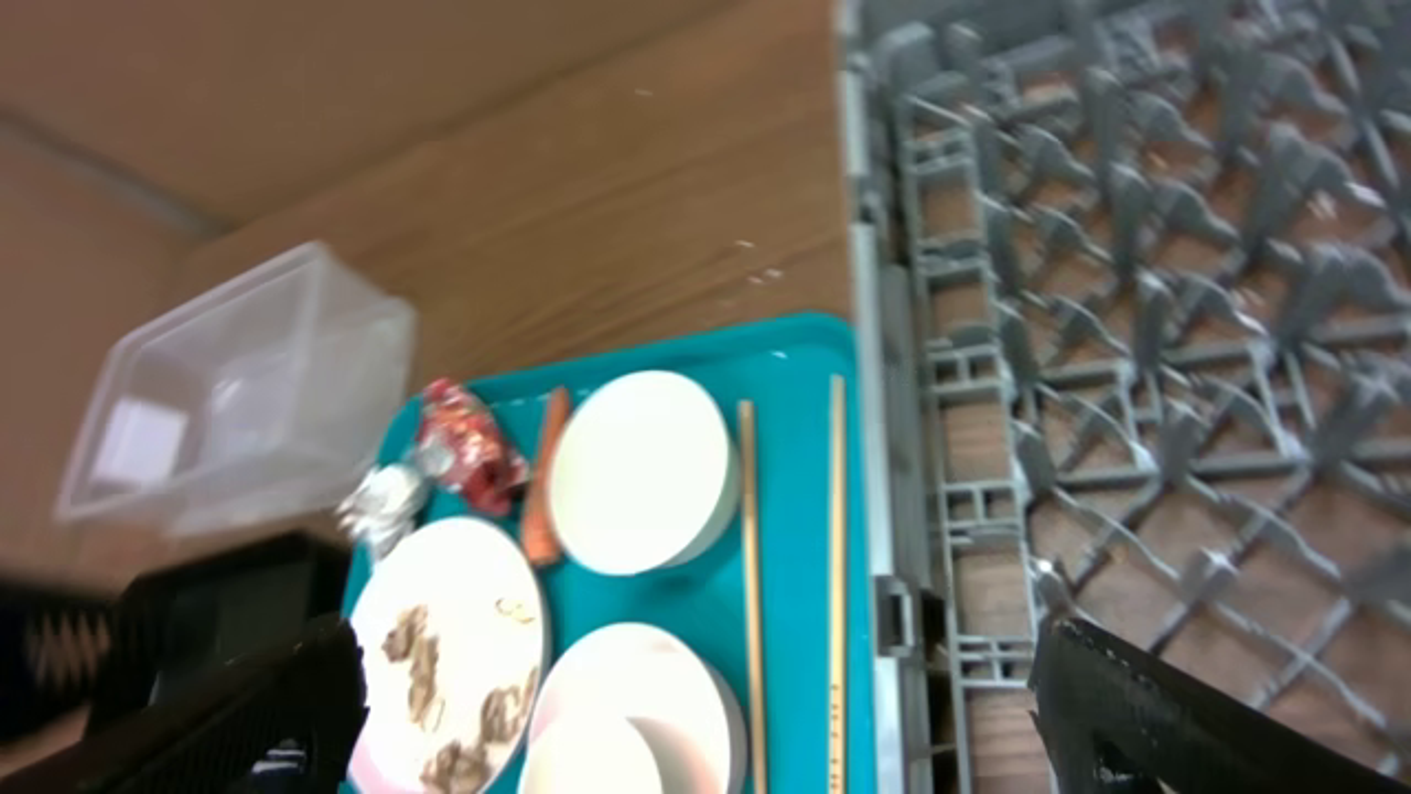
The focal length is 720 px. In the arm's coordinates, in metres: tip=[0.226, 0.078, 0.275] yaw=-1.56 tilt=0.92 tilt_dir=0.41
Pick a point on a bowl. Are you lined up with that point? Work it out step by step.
Bowl: pixel (644, 473)
Where the gripper would land if it went straight down: (980, 682)
Offset right in the image ≈ -0.165 m
Offset up in the image ≈ 0.111 m
Image right, in the arm's axes = (cos(yaw), sin(yaw)) = (cos(-1.56), sin(-1.56)) = (0.011, -1.000)
Image up, in the arm's axes = (-sin(yaw), cos(yaw)) = (1.000, 0.011)
Move = offset right × image right + offset up × image up = -0.165 × (0.011, -1.000) + 0.111 × (1.000, 0.011) = (0.109, 0.166) m
Goal = tip + move = (0.226, 0.078) + (0.109, 0.166) = (0.335, 0.244) m
Distance to move = √(0.109² + 0.166²) = 0.199 m
Lined up (within 0.02 m)? 0.199 ≥ 0.02, so no
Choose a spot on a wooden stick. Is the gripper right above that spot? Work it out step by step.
Wooden stick: pixel (746, 406)
Where the gripper would land if it went straight down: (980, 682)
Offset right in the image ≈ -0.116 m
Offset up in the image ≈ 0.156 m
Image right, in the arm's axes = (cos(yaw), sin(yaw)) = (cos(-1.56), sin(-1.56)) = (0.011, -1.000)
Image up, in the arm's axes = (-sin(yaw), cos(yaw)) = (1.000, 0.011)
Move = offset right × image right + offset up × image up = -0.116 × (0.011, -1.000) + 0.156 × (1.000, 0.011) = (0.155, 0.118) m
Goal = tip + move = (0.226, 0.078) + (0.155, 0.118) = (0.381, 0.196) m
Distance to move = √(0.155² + 0.118²) = 0.195 m
Lined up (within 0.02 m)? 0.195 ≥ 0.02, so no
